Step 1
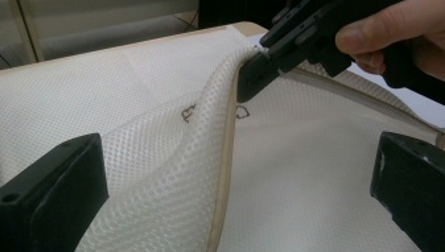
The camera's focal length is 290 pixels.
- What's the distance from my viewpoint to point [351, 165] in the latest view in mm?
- 298mm.
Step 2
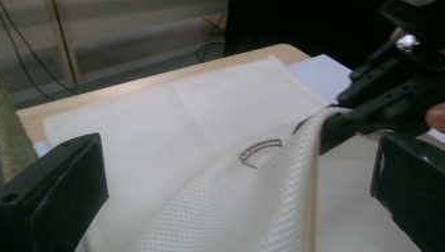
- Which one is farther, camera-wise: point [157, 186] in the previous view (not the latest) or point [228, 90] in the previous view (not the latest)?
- Point [228, 90] in the previous view (not the latest).
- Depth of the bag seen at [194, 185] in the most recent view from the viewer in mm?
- 250mm.
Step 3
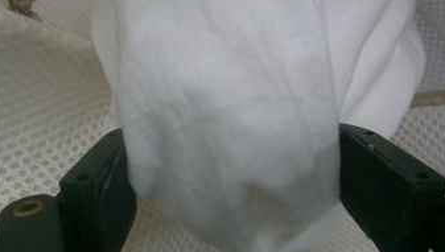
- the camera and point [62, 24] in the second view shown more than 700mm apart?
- Yep.
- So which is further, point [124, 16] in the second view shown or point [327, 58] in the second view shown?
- Point [124, 16] in the second view shown.
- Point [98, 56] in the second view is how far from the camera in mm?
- 1502mm.
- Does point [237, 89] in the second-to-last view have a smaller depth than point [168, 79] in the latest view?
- Nope.
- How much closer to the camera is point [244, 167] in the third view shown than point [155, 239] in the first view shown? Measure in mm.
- 50mm.
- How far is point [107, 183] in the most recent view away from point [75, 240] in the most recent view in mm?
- 15mm.
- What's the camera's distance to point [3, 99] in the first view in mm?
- 314mm.
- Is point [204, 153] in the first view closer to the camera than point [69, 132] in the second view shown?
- Yep.
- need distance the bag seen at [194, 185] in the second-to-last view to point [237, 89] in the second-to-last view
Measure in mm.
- 240mm.
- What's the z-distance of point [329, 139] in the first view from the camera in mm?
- 325mm.
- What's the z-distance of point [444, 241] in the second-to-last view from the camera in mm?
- 71mm.
